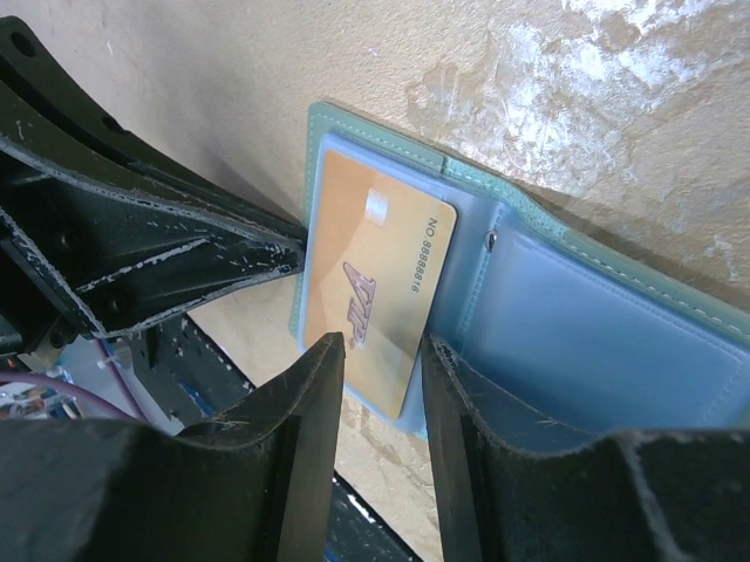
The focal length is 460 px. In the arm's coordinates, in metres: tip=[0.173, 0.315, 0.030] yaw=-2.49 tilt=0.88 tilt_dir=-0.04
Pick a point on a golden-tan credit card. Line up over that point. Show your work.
Golden-tan credit card: pixel (383, 233)
Going straight down, the gripper lands at: (397, 335)
Offset right in the image ≈ -0.005 m
Offset up in the image ≈ 0.034 m
Image right, in the arm's axes = (cos(yaw), sin(yaw)) = (cos(-2.49), sin(-2.49)) = (-0.795, -0.606)
Image up, in the arm's axes = (-sin(yaw), cos(yaw)) = (0.606, -0.795)
Move = offset right × image right + offset up × image up = -0.005 × (-0.795, -0.606) + 0.034 × (0.606, -0.795) = (0.025, -0.024) m
New position = tip + move = (0.173, 0.315) + (0.025, -0.024) = (0.198, 0.291) m
Length of the move = √(0.025² + (-0.024)²) = 0.035 m
Lined up already (within 0.02 m)? 0.035 ≥ 0.02, so no
